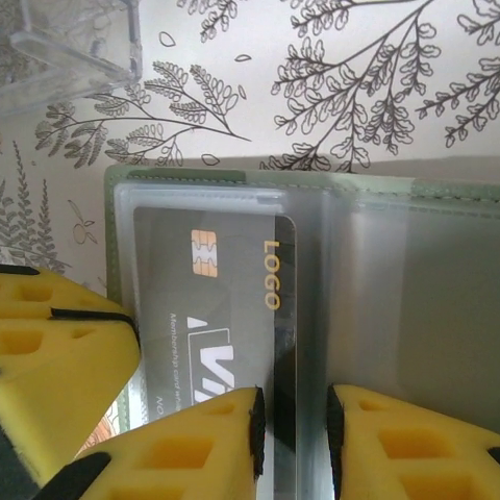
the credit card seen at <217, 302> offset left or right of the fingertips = left: 0.020 metres
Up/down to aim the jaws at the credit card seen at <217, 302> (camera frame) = up
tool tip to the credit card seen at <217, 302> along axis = 0.017 metres
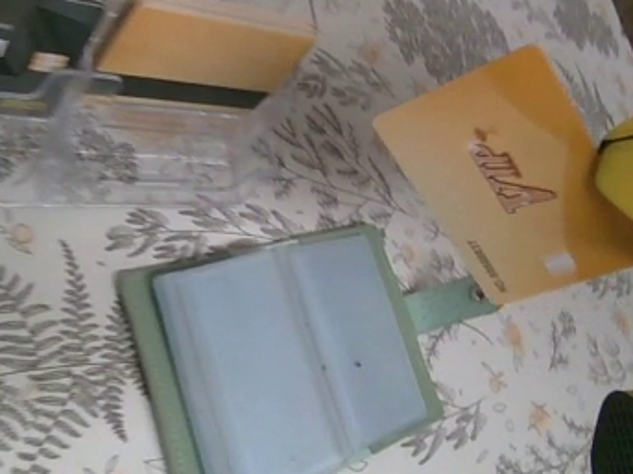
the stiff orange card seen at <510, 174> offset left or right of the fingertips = right: 0.083 metres
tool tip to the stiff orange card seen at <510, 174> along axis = 0.127 metres
